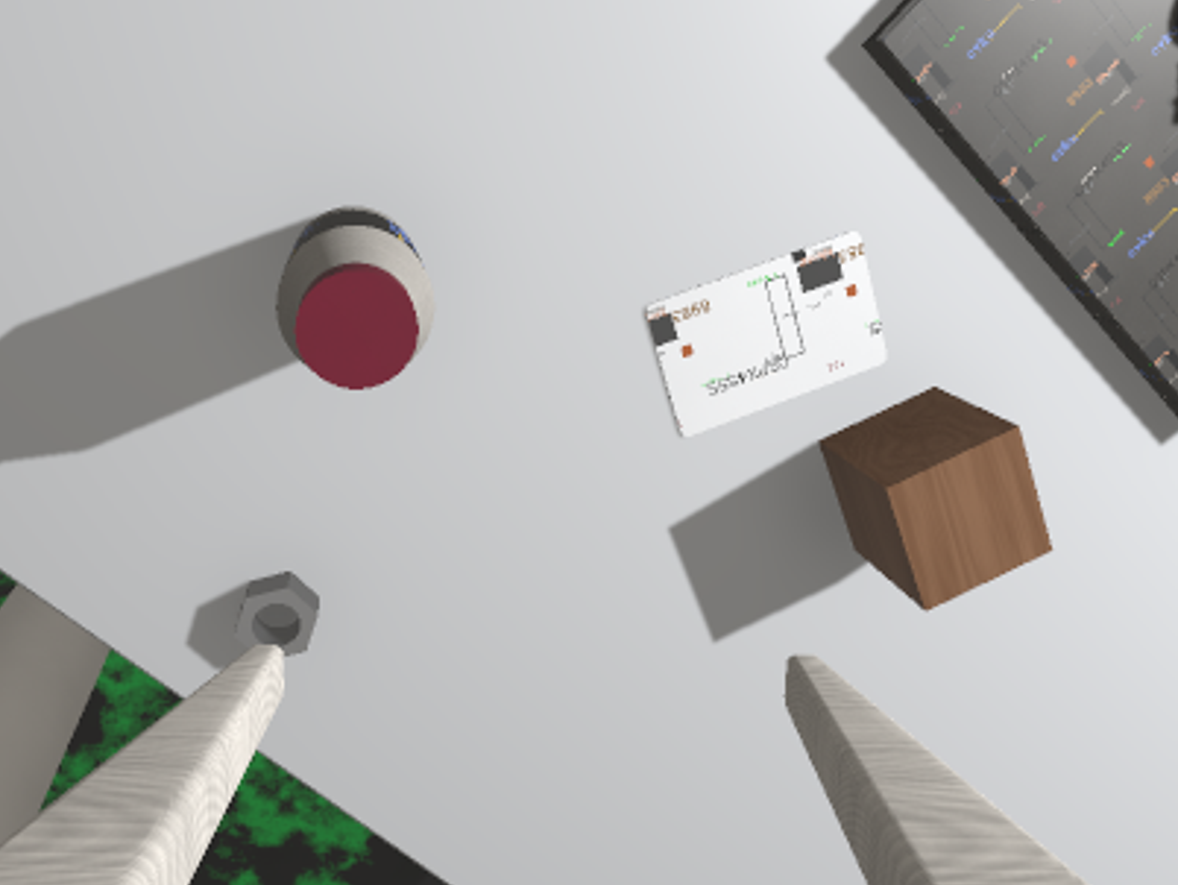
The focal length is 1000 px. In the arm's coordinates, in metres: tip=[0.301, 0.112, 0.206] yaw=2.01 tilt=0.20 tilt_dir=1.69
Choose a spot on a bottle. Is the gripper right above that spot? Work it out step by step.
Bottle: at (356, 297)
Going straight down, the gripper lands at: (433, 370)
Offset right in the picture ≈ -0.027 m
Offset up in the picture ≈ 0.045 m
Picture right, in the arm's axes = (cos(yaw), sin(yaw)) = (cos(2.01), sin(2.01)) = (-0.425, 0.905)
Picture up, in the arm's axes = (-sin(yaw), cos(yaw)) = (-0.905, -0.425)
Move = offset right · picture right + offset up · picture up = -0.027 · (-0.425, 0.905) + 0.045 · (-0.905, -0.425) = (-0.029, -0.044) m
New position = tip + move = (0.301, 0.112) + (-0.029, -0.044) = (0.272, 0.068) m
Distance to move = √((-0.029)² + (-0.044)²) = 0.053 m
Lined up (within 0.02 m)? 0.053 ≥ 0.02, so no
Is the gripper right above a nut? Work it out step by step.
Nut: at (279, 593)
Going straight down, the gripper lands at: (433, 370)
Offset right in the picture ≈ -0.055 m
Offset up in the picture ≈ -0.076 m
Picture right, in the arm's axes = (cos(yaw), sin(yaw)) = (cos(2.01), sin(2.01)) = (-0.425, 0.905)
Picture up, in the arm's axes = (-sin(yaw), cos(yaw)) = (-0.905, -0.425)
Move = offset right · picture right + offset up · picture up = -0.055 · (-0.425, 0.905) + (-0.076) · (-0.905, -0.425) = (0.092, -0.017) m
New position = tip + move = (0.301, 0.112) + (0.092, -0.017) = (0.393, 0.095) m
Distance to move = √(0.092² + (-0.017)²) = 0.094 m
Lined up (within 0.02 m)? 0.094 ≥ 0.02, so no
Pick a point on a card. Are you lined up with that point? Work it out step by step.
Card: at (769, 332)
Going straight down, the gripper lands at: (433, 370)
Offset right in the picture ≈ 0.125 m
Offset up in the picture ≈ 0.011 m
Picture right, in the arm's axes = (cos(yaw), sin(yaw)) = (cos(2.01), sin(2.01)) = (-0.425, 0.905)
Picture up, in the arm's axes = (-sin(yaw), cos(yaw)) = (-0.905, -0.425)
Move = offset right · picture right + offset up · picture up = 0.125 · (-0.425, 0.905) + 0.011 · (-0.905, -0.425) = (-0.063, 0.108) m
New position = tip + move = (0.301, 0.112) + (-0.063, 0.108) = (0.238, 0.220) m
Distance to move = √((-0.063)² + 0.108²) = 0.125 m
Lined up (within 0.02 m)? 0.125 ≥ 0.02, so no
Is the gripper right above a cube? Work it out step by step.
Cube: at (936, 496)
Going straight down, the gripper lands at: (433, 370)
Offset right in the picture ≈ 0.168 m
Offset up in the picture ≈ -0.036 m
Picture right, in the arm's axes = (cos(yaw), sin(yaw)) = (cos(2.01), sin(2.01)) = (-0.425, 0.905)
Picture up, in the arm's axes = (-sin(yaw), cos(yaw)) = (-0.905, -0.425)
Move = offset right · picture right + offset up · picture up = 0.168 · (-0.425, 0.905) + (-0.036) · (-0.905, -0.425) = (-0.039, 0.167) m
New position = tip + move = (0.301, 0.112) + (-0.039, 0.167) = (0.262, 0.279) m
Distance to move = √((-0.039)² + 0.167²) = 0.171 m
Lined up (within 0.02 m)? 0.171 ≥ 0.02, so no
